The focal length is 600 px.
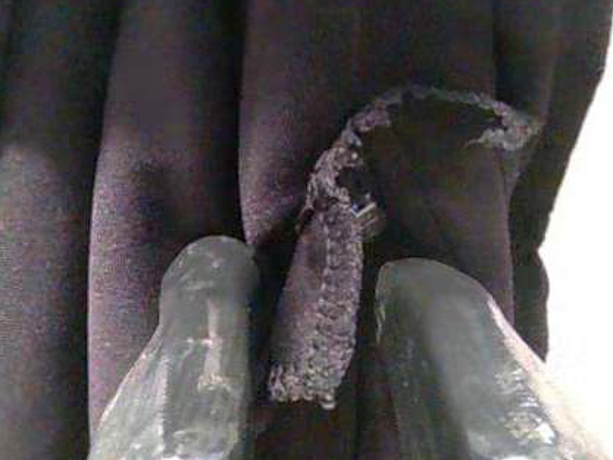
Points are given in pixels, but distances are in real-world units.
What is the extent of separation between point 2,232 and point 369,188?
0.06 meters

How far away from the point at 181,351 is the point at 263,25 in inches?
2.04

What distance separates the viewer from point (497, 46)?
0.340 ft

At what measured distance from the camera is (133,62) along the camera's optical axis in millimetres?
93

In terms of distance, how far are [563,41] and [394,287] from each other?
61 mm

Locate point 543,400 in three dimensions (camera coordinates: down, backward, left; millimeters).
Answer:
(16, -58, -22)

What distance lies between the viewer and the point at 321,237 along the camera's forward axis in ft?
0.28

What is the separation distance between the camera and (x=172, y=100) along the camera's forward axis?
0.09m

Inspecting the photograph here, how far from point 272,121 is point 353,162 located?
0.046ft

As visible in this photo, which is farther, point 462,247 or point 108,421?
point 462,247

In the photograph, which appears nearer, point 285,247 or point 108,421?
point 108,421

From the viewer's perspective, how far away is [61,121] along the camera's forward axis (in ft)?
0.32

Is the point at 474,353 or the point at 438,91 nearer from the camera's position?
the point at 474,353

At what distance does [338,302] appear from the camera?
0.08m

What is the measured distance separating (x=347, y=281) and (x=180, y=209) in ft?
0.10

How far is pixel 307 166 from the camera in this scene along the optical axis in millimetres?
93

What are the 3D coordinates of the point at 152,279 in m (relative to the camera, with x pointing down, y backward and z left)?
(0.008, -0.096, 0.025)

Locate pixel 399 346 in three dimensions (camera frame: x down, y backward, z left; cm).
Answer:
(1.4, -7.3, -1.1)

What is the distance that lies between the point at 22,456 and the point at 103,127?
59 millimetres

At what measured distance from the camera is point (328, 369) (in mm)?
82

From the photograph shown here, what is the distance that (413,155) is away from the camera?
9.6cm
